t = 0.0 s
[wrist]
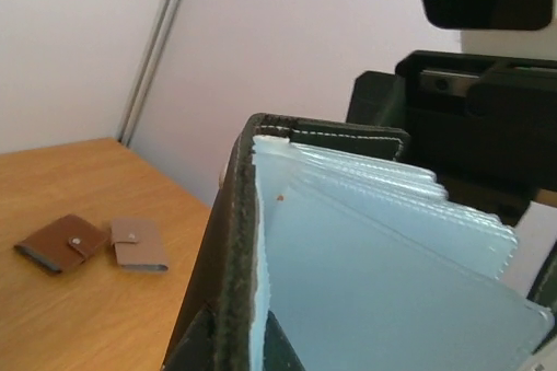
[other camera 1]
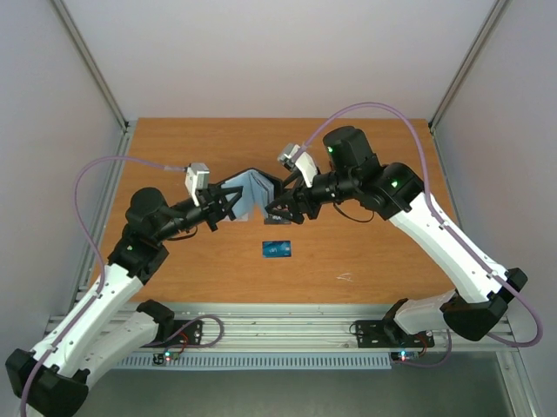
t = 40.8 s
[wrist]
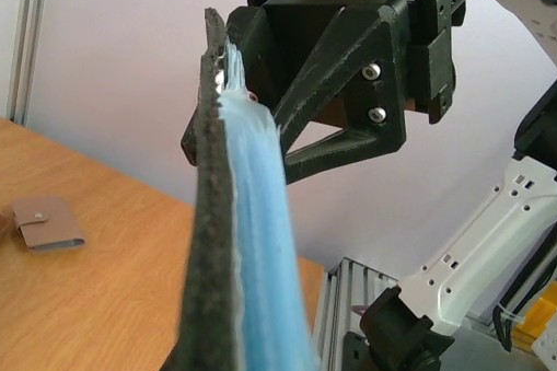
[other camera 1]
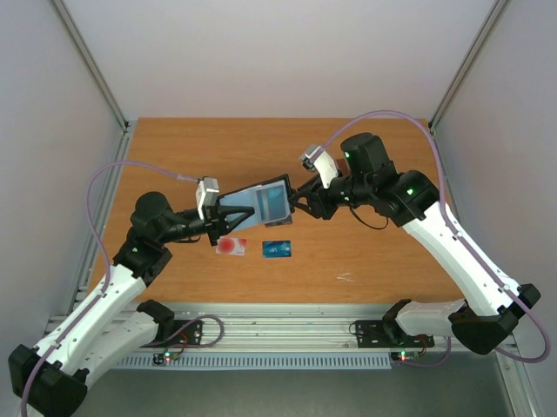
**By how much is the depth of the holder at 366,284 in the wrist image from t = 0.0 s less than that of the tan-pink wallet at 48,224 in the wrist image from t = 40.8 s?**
485mm

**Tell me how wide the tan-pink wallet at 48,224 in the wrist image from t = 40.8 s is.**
around 79mm

